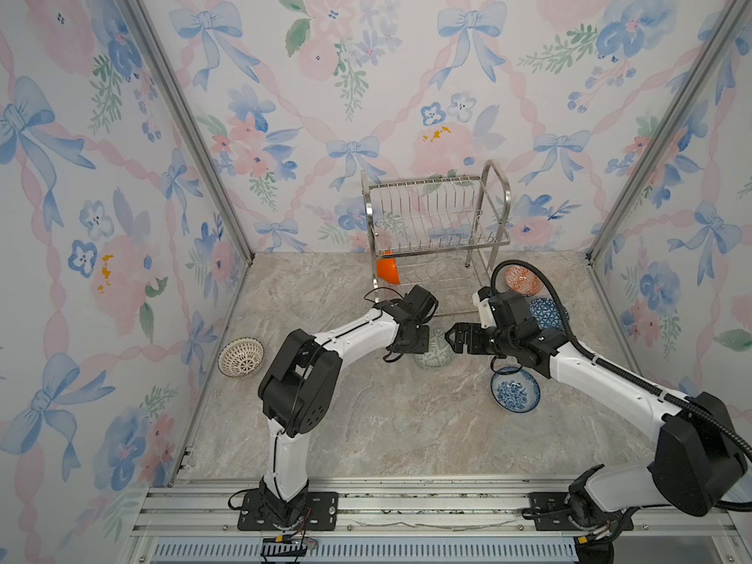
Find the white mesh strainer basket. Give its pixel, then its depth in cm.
(240, 357), 96.7 cm
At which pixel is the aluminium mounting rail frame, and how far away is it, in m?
(376, 526), 0.743 m
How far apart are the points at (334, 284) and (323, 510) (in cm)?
62.4
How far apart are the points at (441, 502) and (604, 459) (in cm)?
38.7
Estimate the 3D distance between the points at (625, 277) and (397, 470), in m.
0.865
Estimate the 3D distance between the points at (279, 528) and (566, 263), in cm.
109.2
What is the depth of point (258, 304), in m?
1.099
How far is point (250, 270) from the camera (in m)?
1.218
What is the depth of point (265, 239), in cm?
121.7
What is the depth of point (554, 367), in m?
0.583
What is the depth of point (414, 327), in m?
0.732
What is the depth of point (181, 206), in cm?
90.4
